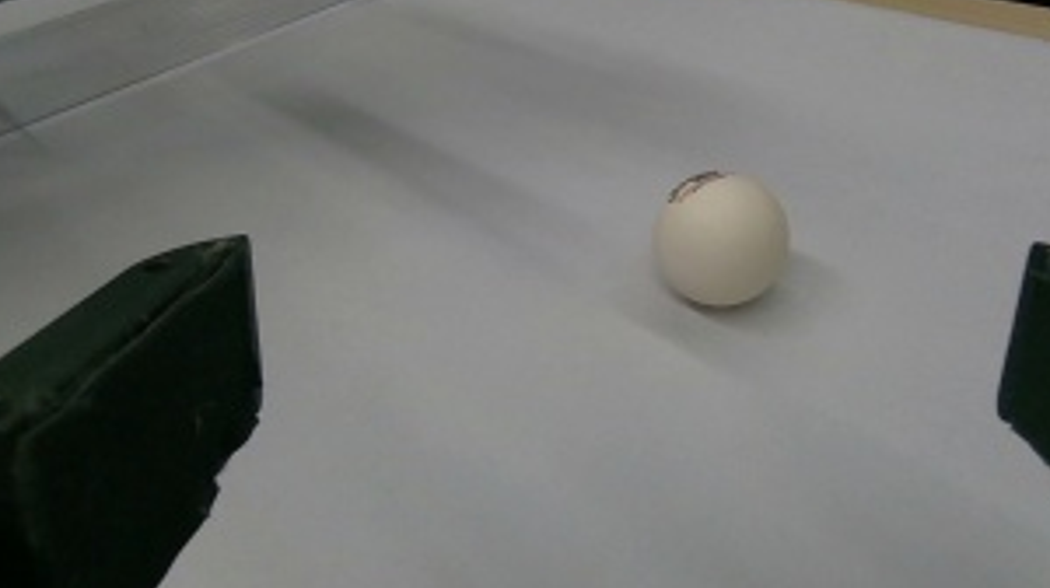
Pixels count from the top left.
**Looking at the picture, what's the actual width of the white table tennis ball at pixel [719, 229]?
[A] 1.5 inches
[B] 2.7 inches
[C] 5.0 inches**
A

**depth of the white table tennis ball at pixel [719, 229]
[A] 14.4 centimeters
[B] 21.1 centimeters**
B

